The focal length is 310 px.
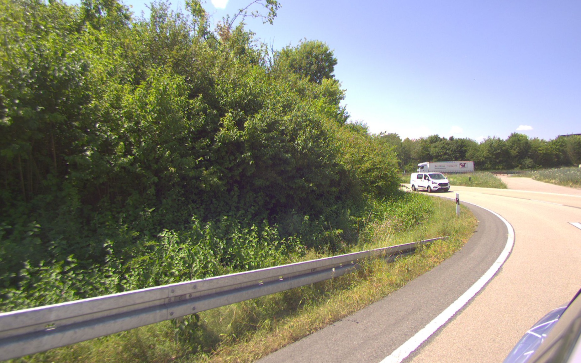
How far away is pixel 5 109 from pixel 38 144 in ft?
6.64

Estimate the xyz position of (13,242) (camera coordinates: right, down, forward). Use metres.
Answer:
(-3.80, 0.81, 4.23)

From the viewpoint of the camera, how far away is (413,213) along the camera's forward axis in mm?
12137

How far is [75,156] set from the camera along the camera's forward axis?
5184 mm

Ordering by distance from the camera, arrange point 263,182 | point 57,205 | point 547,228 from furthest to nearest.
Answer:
1. point 547,228
2. point 263,182
3. point 57,205

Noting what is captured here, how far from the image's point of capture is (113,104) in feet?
21.6

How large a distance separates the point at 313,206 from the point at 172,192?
158 inches

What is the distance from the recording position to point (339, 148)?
1168 centimetres

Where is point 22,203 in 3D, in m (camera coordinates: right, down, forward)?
(-4.65, 0.36, 5.35)

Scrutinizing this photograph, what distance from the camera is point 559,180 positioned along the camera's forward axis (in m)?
36.9

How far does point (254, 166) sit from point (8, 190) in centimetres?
482

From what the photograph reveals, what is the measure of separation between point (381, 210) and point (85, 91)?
360 inches

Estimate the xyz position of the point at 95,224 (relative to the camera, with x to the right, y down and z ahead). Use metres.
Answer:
(-3.69, 0.78, 5.85)

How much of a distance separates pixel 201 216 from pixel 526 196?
79.6ft

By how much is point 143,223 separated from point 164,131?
6.08 feet

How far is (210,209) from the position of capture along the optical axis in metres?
7.28

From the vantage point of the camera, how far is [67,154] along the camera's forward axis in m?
6.13

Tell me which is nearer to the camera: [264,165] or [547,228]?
[264,165]

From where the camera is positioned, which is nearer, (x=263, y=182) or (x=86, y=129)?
(x=86, y=129)

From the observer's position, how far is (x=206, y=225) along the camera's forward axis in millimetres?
6358

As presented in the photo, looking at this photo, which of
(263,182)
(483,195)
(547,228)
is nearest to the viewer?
(263,182)

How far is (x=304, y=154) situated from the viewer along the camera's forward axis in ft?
28.4

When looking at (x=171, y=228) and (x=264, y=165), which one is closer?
(x=171, y=228)
